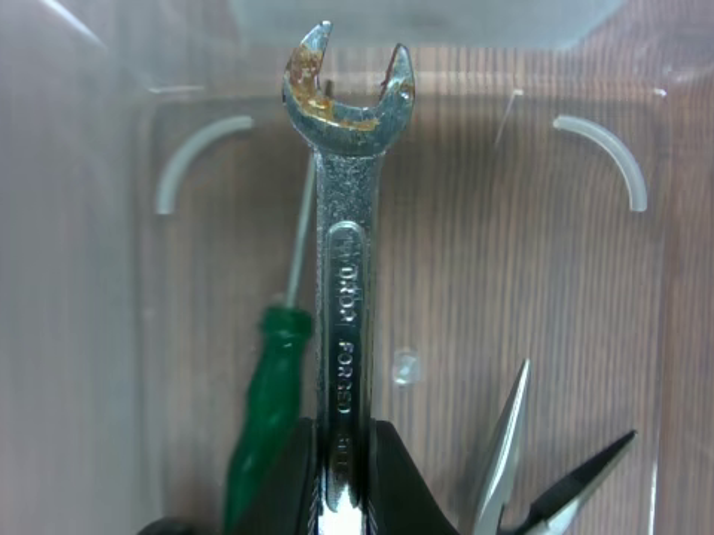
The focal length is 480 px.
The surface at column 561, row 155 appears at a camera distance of 15 centimetres.
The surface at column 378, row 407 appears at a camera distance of 15 centimetres.
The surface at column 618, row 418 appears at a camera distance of 16 centimetres.
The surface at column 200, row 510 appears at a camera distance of 15 centimetres.
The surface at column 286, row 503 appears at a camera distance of 6 centimetres.
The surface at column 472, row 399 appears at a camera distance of 15 centimetres.
